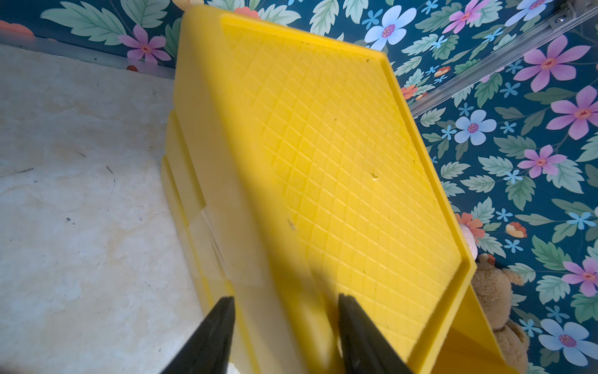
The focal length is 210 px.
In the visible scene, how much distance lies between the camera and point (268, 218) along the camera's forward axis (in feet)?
0.275

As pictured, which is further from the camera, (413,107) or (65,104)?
(413,107)

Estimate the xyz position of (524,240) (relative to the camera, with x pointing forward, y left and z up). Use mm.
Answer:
(527, -598, -122)

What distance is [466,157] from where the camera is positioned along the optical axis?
60.5 centimetres

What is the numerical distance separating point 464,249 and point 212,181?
208 millimetres

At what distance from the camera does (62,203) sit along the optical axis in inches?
8.46

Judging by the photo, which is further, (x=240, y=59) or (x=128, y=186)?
(x=128, y=186)

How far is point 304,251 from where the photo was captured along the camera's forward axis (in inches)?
3.84

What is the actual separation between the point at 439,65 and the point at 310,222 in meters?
0.623

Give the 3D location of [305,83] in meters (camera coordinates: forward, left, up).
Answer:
(0.131, -0.010, 0.061)

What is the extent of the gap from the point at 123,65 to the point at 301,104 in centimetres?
31.5

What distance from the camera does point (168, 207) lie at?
0.265 metres

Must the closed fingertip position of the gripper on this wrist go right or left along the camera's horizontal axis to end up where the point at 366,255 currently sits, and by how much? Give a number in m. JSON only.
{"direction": "right", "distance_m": 0.044}

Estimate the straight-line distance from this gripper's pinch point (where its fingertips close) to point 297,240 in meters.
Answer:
0.031

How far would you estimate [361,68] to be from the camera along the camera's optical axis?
0.577 feet

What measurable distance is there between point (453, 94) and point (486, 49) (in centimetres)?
12.2

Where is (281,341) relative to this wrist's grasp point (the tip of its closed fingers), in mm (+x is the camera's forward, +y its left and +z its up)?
(-9, 3, -8)

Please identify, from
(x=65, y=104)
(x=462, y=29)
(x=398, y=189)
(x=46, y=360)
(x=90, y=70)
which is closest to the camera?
(x=398, y=189)

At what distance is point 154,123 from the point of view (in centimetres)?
28.7

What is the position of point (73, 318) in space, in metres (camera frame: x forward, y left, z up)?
(0.197, 0.205, -0.116)

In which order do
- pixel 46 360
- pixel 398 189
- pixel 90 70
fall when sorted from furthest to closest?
1. pixel 90 70
2. pixel 46 360
3. pixel 398 189

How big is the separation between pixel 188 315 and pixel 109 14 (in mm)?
353

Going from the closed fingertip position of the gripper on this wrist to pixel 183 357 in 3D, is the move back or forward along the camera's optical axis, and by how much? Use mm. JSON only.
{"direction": "back", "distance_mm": 34}

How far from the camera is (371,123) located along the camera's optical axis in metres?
0.161

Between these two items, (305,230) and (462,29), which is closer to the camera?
(305,230)

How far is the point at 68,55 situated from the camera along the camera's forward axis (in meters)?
0.258
